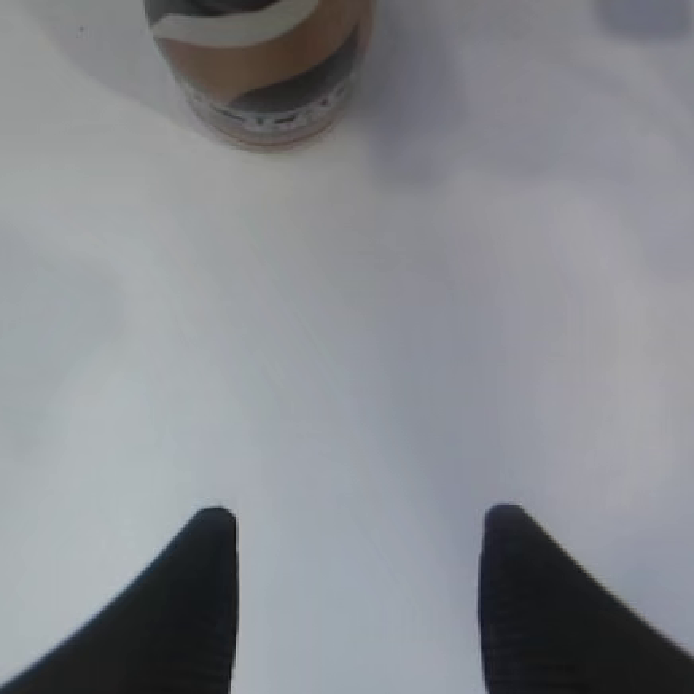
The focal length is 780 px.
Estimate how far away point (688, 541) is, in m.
0.29
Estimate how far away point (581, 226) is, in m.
0.28
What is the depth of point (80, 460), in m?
0.28
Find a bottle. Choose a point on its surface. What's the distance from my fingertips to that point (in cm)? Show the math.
Where the fingertips would meet: pixel (360, 562), depth ≈ 12.0 cm
Bottle: pixel (265, 67), depth ≈ 18.5 cm
Forward = object depth - fingertip depth = 18.5 - 12.0 = 6.5 cm
Right of the fingertips ≈ -2.1 cm
Down from the fingertips ≈ -9.9 cm
Distance = √(forward² + right² + down²) = √(6.5² + (-2.1)² + (-9.9)²) = 12.0 cm
